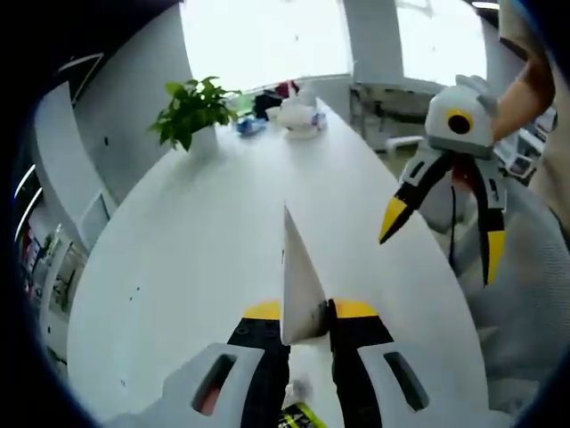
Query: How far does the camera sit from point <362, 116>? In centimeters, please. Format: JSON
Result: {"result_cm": 163.1}
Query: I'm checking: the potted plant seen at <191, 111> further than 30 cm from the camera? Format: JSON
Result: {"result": true}
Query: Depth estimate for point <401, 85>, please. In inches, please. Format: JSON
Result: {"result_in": 59.8}
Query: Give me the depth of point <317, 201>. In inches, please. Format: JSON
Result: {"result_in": 14.6}
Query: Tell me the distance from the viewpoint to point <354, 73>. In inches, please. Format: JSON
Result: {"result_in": 57.3}
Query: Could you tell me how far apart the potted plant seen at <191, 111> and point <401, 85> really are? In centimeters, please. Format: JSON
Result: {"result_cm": 213.0}
